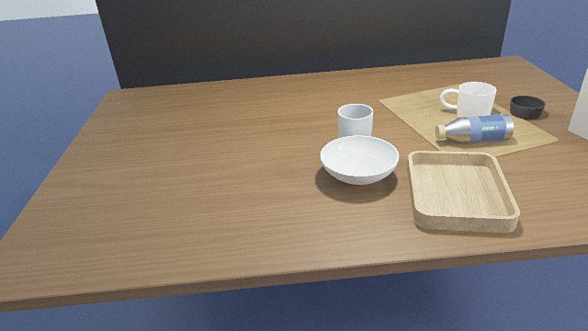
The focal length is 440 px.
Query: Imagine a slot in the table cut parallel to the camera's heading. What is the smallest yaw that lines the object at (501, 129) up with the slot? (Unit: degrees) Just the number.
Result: 90
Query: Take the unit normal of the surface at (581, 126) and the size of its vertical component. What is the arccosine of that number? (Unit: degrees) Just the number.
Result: 90
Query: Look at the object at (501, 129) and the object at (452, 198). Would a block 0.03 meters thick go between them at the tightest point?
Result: yes
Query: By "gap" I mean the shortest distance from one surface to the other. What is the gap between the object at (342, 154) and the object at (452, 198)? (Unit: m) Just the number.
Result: 0.03
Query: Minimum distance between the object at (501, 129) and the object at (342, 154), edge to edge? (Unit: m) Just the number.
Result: 0.13
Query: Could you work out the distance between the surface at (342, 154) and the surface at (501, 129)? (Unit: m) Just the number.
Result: 0.34
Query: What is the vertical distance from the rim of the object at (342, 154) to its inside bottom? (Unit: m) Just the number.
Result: 0.05
